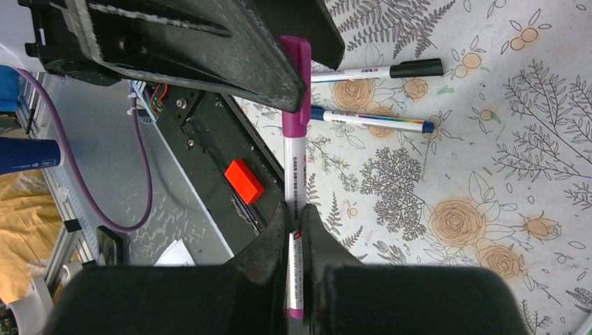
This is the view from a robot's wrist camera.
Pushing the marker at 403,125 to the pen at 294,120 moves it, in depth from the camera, closer
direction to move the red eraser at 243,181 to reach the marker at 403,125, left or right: right
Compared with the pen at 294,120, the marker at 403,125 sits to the right in the photo.
